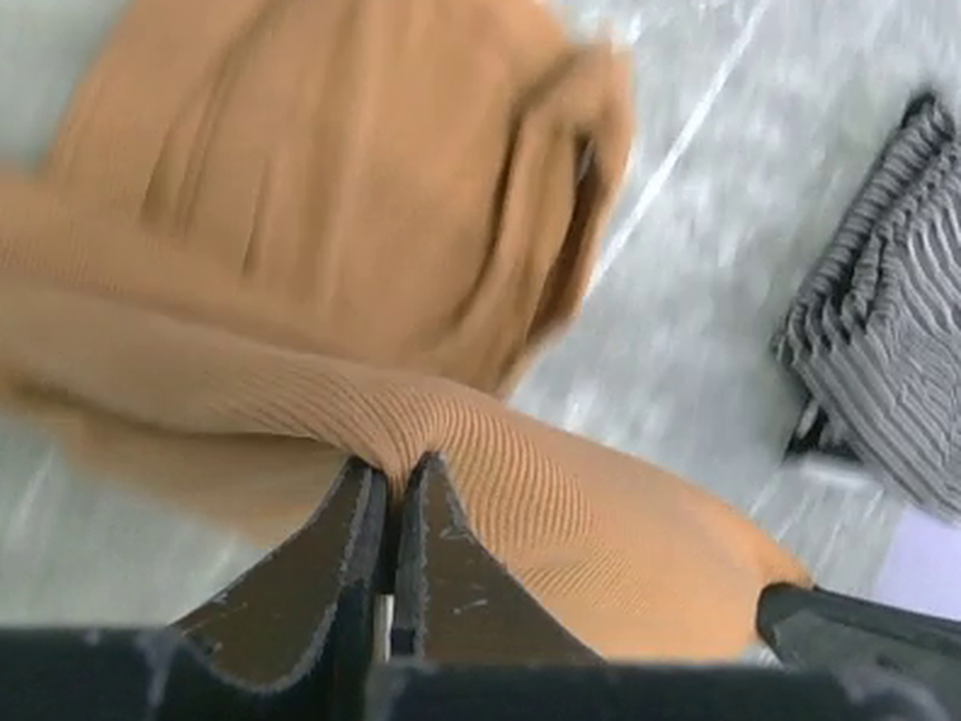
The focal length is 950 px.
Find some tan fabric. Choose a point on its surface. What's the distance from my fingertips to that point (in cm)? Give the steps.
Where the fingertips would meet: pixel (405, 473), depth ≈ 14.9 cm
Tan fabric: pixel (309, 222), depth ≈ 28.4 cm
Forward = object depth − fingertip depth = 28.4 − 14.9 = 13.5 cm
Right of the fingertips ≈ -3.4 cm
Down from the fingertips ≈ -5.9 cm
Straight-line distance = √(forward² + right² + down²) = √(13.5² + (-3.4)² + (-5.9)²) = 15.1 cm
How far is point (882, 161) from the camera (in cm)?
50.9
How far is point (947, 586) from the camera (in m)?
0.698
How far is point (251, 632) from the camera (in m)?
0.079
